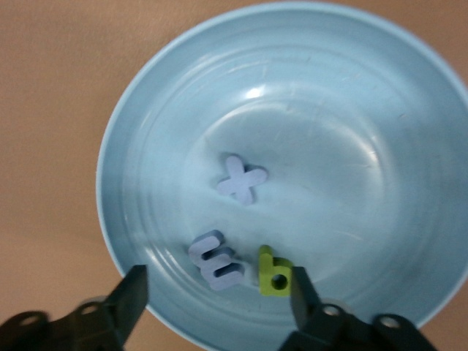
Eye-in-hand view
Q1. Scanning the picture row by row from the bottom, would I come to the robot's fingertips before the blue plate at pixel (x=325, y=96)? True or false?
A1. true

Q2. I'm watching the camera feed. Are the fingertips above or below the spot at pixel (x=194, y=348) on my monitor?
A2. above

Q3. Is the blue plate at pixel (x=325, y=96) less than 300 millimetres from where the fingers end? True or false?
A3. true

